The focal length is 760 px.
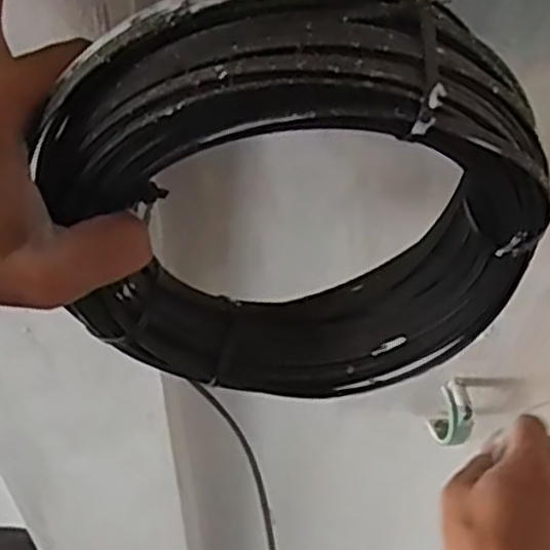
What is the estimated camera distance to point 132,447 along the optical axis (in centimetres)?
57.6

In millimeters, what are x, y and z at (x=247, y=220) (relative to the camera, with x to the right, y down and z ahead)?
(-16, -33, 461)

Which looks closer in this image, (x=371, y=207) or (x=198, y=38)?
(x=198, y=38)

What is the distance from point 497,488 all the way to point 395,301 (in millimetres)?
132

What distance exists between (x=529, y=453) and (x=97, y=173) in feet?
0.968

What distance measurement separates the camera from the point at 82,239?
25.7cm

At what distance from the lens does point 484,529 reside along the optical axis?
1.297ft

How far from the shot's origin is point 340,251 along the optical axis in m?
0.464

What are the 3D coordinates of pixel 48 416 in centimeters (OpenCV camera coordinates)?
(-15.9, 9.9, 54.1)

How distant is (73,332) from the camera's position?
482mm

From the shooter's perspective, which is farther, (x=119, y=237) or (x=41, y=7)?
(x=41, y=7)

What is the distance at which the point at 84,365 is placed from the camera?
1.646 feet

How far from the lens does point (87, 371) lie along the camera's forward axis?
0.506 meters

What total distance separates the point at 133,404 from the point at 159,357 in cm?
20.6

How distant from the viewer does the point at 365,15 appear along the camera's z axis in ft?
0.788

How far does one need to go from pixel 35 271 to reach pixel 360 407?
1.327 feet

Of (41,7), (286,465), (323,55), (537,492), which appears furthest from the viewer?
(286,465)

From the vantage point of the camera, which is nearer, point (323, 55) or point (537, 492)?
point (323, 55)

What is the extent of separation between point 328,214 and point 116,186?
0.210 m

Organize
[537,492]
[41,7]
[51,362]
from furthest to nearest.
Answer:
[51,362] → [537,492] → [41,7]

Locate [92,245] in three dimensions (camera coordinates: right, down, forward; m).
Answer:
(-0.061, -0.010, 0.259)

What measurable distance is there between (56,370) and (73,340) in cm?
3.3

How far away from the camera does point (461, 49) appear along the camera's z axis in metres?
0.251
